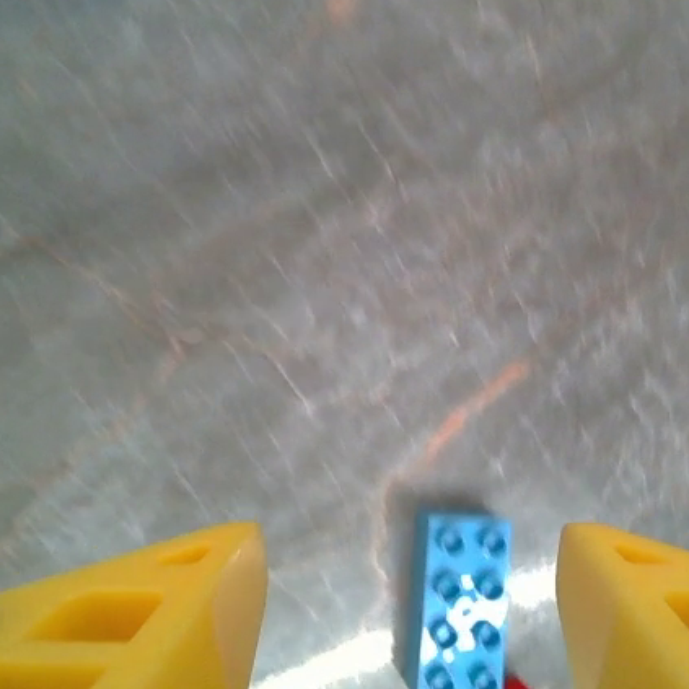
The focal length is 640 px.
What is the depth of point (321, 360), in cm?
24.4
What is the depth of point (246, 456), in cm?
23.3
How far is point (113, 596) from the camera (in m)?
0.071
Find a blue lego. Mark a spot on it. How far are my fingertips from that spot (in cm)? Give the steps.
Where the fingertips would meet: at (410, 553), depth ≈ 9.4 cm
Blue lego: at (460, 601), depth ≈ 22.5 cm
Forward = object depth - fingertip depth = 22.5 - 9.4 = 13.1 cm
Right of the fingertips ≈ 1.9 cm
Down from the fingertips ≈ 6.6 cm
Straight-line distance = sqrt(forward^2 + right^2 + down^2) = sqrt(13.1^2 + 1.9^2 + 6.6^2) = 14.8 cm
